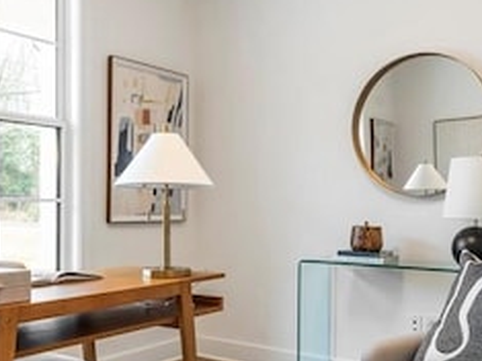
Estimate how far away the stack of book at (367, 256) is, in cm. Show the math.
Endpoints: (336, 257), (400, 258)
Actual span ≈ 35.3 cm
Span in the image = sqrt((400 - 336)^2 + (258 - 257)^2) = 64 px
Focal length ≈ 600 px
Distance = focal length * actual span / span in the image = 600 * 35.3 / 64 = 330.9 cm
